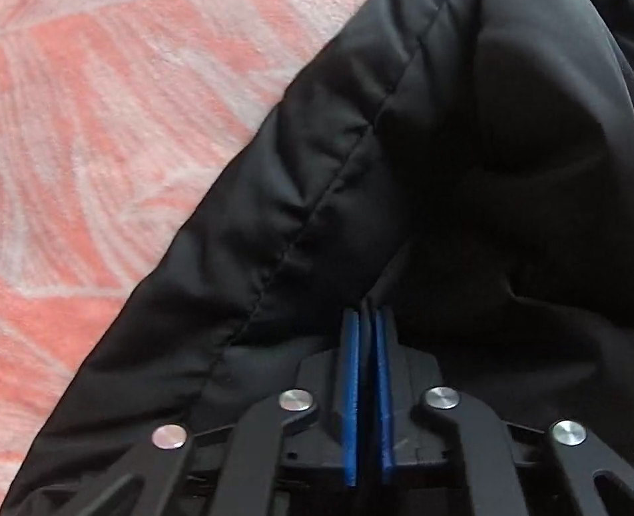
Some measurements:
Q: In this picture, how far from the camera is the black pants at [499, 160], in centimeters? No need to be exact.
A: ~12 cm
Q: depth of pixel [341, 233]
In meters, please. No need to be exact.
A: ~0.12 m
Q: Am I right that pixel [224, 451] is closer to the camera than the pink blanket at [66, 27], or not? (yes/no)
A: Yes
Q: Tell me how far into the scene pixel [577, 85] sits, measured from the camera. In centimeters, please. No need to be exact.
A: ~10 cm
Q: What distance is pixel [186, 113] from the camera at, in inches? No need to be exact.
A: ~5 in
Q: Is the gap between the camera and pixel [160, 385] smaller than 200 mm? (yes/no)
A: Yes
